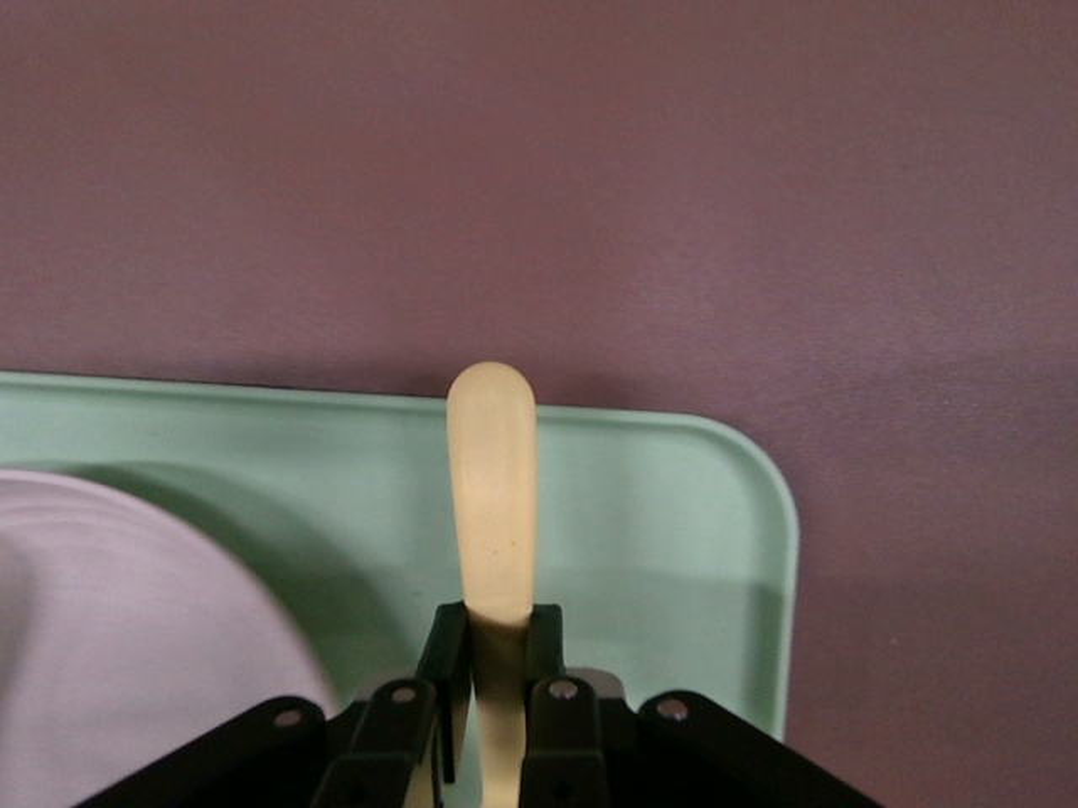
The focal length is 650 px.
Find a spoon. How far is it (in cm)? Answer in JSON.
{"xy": [492, 403], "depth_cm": 14.9}
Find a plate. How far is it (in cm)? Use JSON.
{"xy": [140, 638], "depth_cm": 20.1}
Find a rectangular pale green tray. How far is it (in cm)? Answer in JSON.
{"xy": [667, 520], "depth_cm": 19.3}
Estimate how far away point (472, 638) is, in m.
0.154
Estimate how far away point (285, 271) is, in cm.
20.1
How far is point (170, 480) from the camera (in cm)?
20.2
